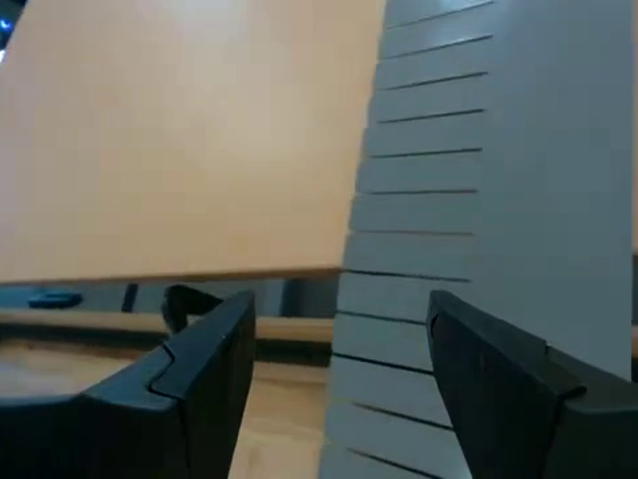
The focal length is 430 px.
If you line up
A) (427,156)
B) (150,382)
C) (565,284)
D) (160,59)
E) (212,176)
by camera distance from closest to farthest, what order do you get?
(150,382)
(565,284)
(427,156)
(212,176)
(160,59)

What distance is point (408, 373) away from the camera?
0.981 feet

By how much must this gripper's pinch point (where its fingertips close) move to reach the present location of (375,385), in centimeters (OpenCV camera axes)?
(3.2, 8.6, 19.9)

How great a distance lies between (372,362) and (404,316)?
41 mm

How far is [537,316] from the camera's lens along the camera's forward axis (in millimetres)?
269

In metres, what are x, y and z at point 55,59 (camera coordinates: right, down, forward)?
(-0.503, -0.343, 0.797)

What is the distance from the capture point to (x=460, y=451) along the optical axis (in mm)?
273

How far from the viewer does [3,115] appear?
0.827 metres

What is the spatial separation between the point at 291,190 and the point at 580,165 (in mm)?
226

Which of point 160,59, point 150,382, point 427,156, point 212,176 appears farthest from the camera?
point 160,59

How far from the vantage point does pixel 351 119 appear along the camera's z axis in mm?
392

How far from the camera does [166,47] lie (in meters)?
0.605

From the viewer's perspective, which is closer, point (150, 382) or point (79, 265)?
point (150, 382)

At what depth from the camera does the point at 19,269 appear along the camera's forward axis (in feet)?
1.908

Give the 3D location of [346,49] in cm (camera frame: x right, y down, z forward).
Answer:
(2.7, -18.8, 42.7)

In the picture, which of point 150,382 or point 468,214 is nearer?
point 150,382

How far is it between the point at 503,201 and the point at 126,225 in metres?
0.405

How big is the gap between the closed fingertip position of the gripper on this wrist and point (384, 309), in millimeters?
214

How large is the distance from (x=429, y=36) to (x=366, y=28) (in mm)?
74

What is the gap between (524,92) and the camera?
1.046 ft

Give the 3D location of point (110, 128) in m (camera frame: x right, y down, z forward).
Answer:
(-0.294, -0.157, 0.596)

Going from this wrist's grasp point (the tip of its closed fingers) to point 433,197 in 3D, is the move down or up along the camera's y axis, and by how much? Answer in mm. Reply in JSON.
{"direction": "up", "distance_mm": 49}

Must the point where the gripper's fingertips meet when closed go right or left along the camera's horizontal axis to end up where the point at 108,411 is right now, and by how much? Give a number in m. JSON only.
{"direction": "left", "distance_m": 0.028}

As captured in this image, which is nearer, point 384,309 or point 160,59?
point 384,309

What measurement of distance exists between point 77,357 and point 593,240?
55.0 centimetres

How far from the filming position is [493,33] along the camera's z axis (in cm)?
34.9

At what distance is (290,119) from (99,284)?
29.7cm
